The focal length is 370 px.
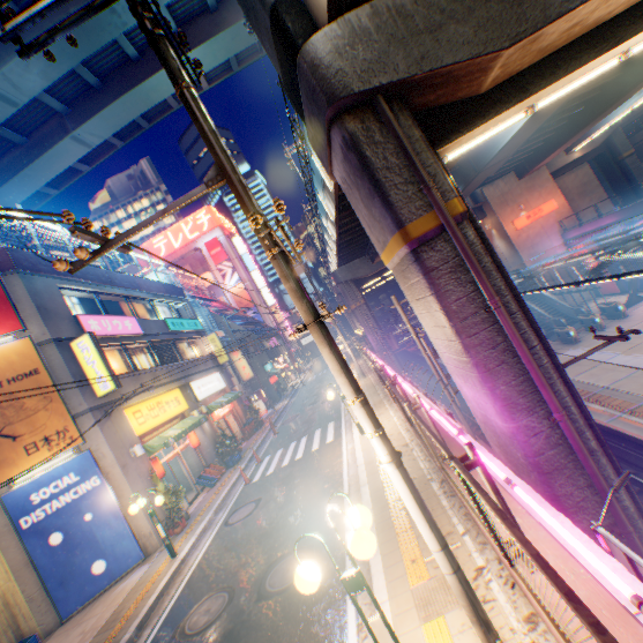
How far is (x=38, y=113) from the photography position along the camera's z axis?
2266 cm

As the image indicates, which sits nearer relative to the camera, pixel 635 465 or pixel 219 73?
pixel 635 465

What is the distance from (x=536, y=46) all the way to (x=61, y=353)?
16.9m

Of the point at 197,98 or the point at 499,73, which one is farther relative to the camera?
the point at 499,73

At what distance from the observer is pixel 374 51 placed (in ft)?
24.1

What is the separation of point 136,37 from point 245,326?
35.1 m

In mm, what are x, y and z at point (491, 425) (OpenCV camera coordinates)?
(4093, 2527, 9089)

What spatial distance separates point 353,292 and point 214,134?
35.6 m

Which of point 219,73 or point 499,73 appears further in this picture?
point 219,73

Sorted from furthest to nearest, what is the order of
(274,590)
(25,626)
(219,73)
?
(219,73), (25,626), (274,590)

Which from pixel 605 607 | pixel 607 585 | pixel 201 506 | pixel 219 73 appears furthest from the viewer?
pixel 219 73

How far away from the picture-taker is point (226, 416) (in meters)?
27.6

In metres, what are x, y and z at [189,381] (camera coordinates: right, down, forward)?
(-8.23, 3.74, 22.65)

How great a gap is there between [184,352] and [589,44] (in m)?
24.4

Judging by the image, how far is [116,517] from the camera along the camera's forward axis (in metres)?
12.7

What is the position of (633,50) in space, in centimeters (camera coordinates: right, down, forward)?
(743, -649, 917)

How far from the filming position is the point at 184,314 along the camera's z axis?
2907cm

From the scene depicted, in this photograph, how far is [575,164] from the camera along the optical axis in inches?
1565

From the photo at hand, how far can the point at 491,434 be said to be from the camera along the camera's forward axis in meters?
9.61

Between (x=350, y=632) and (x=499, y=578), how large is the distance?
2.44 meters

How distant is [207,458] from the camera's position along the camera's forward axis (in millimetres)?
20193

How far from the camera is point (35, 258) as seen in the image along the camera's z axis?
1501cm

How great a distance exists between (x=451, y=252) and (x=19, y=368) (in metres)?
14.5
